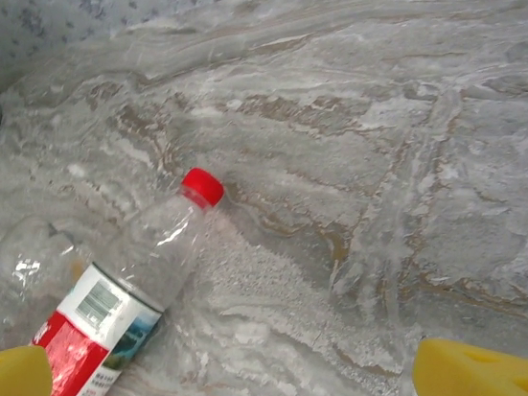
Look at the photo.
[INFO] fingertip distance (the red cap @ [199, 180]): 19.6 cm
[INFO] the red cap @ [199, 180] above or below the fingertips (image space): above
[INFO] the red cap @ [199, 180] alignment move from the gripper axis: left: 2.1 cm and down: 2.1 cm
